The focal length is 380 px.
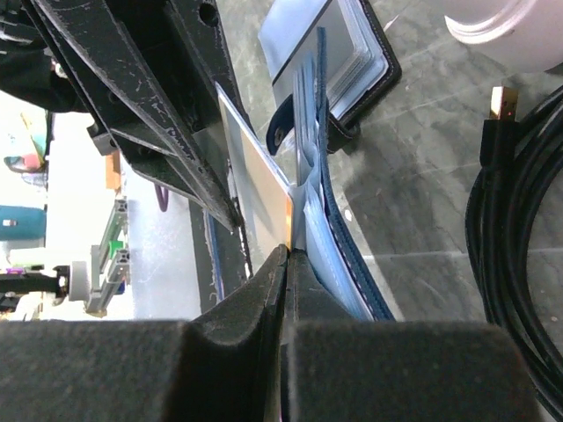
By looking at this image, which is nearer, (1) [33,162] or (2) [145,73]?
(2) [145,73]

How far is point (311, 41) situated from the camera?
0.836 feet

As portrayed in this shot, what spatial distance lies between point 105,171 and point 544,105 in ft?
9.845

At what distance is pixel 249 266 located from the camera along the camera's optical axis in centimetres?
34.8

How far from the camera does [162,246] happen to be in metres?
0.597

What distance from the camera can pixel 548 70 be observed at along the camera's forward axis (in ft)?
0.464

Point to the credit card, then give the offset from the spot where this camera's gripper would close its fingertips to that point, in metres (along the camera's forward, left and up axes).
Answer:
(263, 185), offset (-0.003, 0.010, 0.028)

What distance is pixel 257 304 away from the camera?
8.9cm

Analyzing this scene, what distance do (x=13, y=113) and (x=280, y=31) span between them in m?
3.215

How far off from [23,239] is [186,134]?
2.804 metres

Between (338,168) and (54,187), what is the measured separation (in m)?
2.842

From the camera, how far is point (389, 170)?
21.0 centimetres

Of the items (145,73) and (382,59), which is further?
(382,59)

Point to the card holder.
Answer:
(332, 246)

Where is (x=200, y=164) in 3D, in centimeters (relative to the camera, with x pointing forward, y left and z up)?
(14.7, 3.1, 1.8)

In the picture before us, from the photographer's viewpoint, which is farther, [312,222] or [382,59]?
[382,59]

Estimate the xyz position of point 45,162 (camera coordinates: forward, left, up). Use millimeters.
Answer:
(2788, 1673, 347)

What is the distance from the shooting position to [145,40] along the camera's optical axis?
6.76 inches

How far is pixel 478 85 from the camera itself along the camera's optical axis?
0.166 metres
